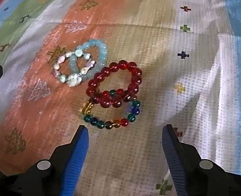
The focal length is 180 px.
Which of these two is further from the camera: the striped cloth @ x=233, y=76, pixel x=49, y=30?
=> pixel x=49, y=30
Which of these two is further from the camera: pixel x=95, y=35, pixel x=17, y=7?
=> pixel x=17, y=7
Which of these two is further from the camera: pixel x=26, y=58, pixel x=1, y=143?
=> pixel x=26, y=58
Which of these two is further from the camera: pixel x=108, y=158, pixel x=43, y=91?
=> pixel x=43, y=91
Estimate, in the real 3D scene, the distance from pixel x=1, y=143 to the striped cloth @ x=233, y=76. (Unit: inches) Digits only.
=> 13.0
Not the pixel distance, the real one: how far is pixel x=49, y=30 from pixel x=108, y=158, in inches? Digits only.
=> 10.0
